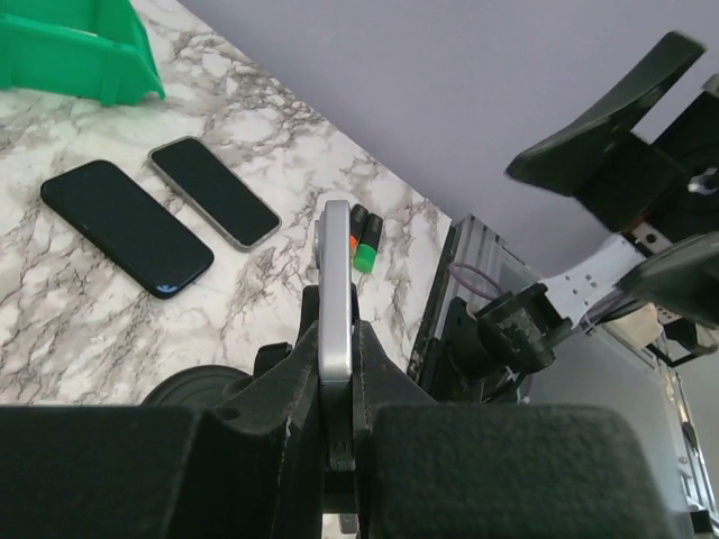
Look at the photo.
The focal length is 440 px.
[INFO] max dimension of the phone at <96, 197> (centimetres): 15.2
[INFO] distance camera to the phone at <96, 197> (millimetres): 407
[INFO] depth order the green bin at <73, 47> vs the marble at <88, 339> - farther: green bin
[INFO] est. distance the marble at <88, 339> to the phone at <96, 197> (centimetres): 14.0
